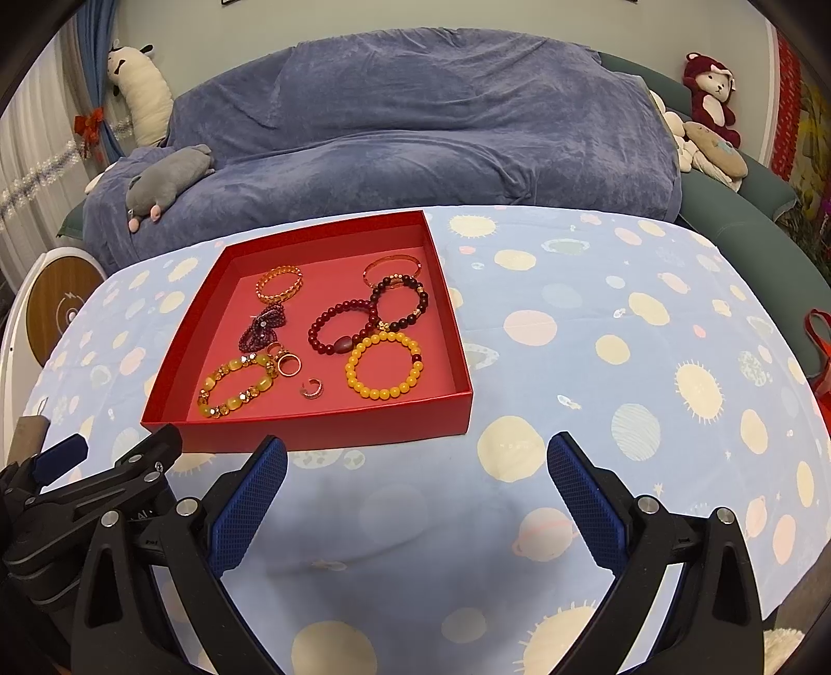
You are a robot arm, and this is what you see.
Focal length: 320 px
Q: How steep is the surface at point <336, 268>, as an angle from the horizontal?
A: around 2 deg
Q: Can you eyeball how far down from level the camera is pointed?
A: around 47 deg
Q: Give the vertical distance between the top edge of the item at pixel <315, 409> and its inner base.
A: around 0.05 m
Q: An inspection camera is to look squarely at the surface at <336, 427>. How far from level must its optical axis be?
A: around 2 deg
